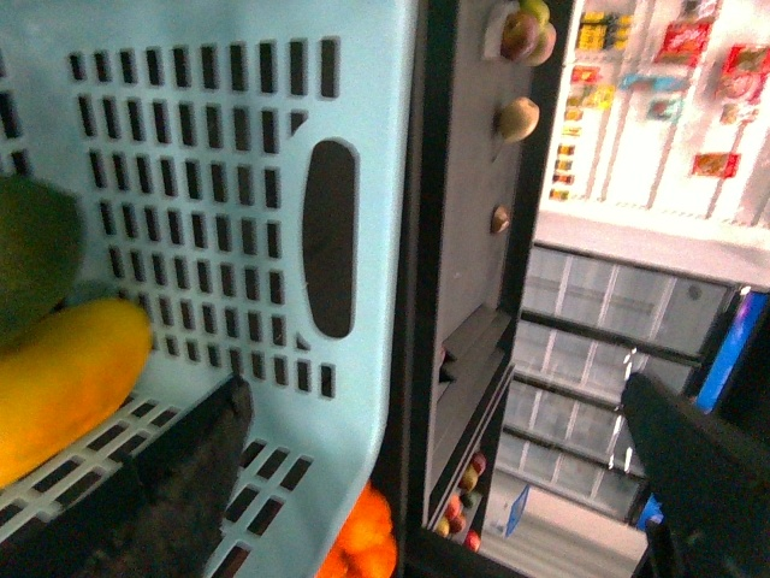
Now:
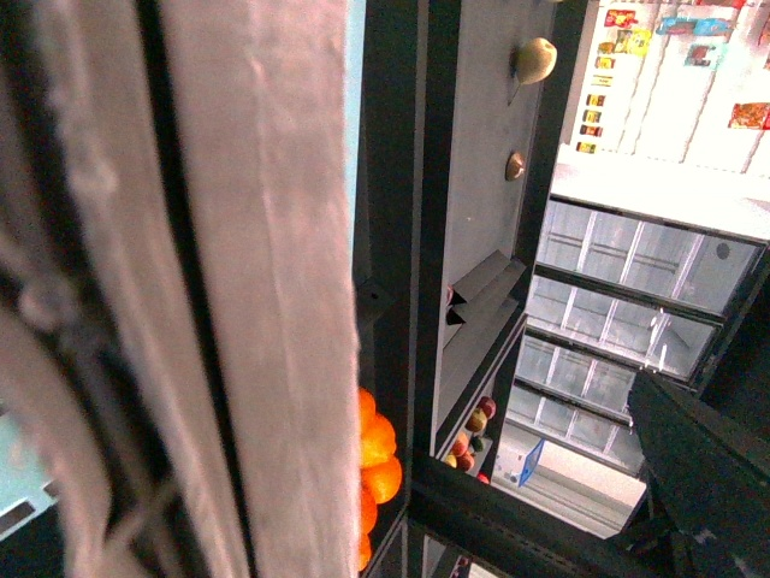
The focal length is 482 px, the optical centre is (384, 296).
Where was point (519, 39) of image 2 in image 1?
[501, 98]
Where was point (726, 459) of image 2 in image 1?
on the gripper
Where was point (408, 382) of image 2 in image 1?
[403, 453]
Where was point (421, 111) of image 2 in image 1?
[417, 177]
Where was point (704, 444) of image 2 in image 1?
on the gripper
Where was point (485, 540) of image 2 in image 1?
out of view
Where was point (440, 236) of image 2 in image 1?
[434, 299]
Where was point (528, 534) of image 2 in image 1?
out of view
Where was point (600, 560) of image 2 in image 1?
out of view
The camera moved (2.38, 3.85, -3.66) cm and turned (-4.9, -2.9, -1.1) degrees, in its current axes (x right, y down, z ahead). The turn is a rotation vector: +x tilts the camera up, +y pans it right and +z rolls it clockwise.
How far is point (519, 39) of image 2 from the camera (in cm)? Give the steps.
Match in image 1: (501, 98)
Lens distortion: small
With the camera's turn undone = (501, 98) rotated by (4.9, 2.9, 1.1) degrees = (537, 47)
Shift in x = 537 - 519 = 18 px
Pixels from centre = 537 - 384 = 153 px
Depth = (focal length * move right - pixels from centre * move ahead) / shift = (482 * 2.38 - 153 * (-3.66)) / 18 = (1147.16 - (-559.98)) / 18 = 1707.14 / 18 = 94.8 cm
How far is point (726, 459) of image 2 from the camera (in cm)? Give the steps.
Match in image 1: it moves with the camera, so can't triangulate
Estimated depth ~ 7.4 cm
